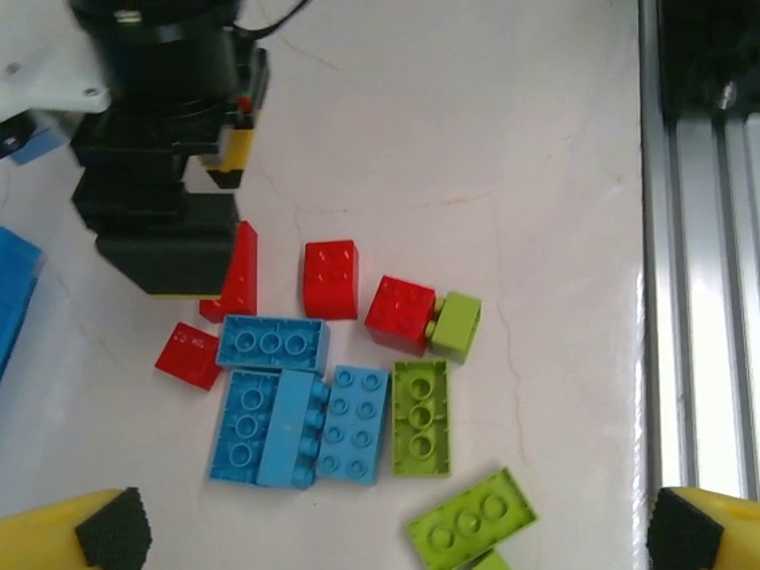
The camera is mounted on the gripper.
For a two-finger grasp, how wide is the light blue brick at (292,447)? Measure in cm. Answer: My estimate is 2.9 cm.
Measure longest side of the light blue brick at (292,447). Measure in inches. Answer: It comes to about 2.4 in.
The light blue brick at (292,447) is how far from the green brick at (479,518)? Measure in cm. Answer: 10.6 cm
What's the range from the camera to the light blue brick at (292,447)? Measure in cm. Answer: I'd say 28.3 cm.
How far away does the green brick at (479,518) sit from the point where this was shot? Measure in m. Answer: Depth: 0.277 m.
